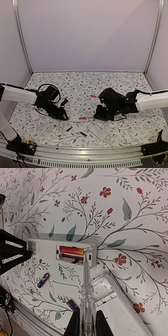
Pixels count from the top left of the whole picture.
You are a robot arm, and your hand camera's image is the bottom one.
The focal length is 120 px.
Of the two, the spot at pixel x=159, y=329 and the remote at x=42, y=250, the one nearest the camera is the spot at pixel x=159, y=329.
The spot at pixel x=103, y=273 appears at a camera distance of 0.173 meters.
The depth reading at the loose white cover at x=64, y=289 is 0.217 meters.
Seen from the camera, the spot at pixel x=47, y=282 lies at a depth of 0.242 meters.
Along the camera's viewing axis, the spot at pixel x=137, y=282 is 0.148 meters out.
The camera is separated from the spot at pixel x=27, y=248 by 0.232 meters.
